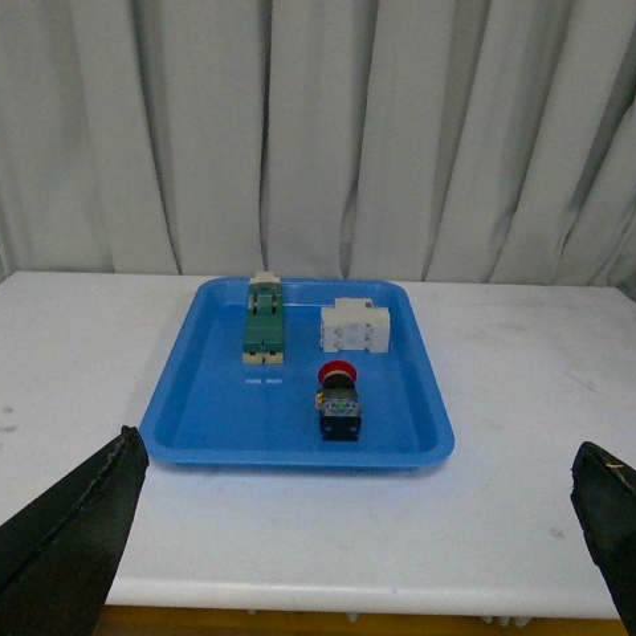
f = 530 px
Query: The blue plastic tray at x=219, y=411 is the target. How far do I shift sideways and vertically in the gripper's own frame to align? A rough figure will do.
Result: Move the gripper 9cm to the left and 26cm down.
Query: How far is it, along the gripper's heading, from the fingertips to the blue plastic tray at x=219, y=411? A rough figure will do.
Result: Around 33cm forward.
